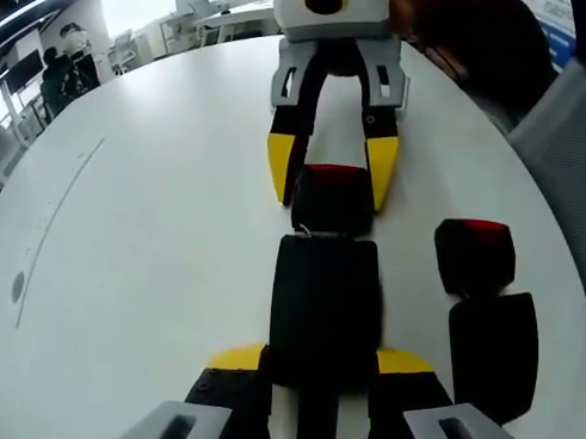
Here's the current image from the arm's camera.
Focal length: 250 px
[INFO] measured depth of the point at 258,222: 17.1 cm
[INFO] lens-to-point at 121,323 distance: 13.1 cm
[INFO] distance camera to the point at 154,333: 12.8 cm
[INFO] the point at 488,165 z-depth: 19.5 cm
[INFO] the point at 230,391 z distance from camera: 7.0 cm
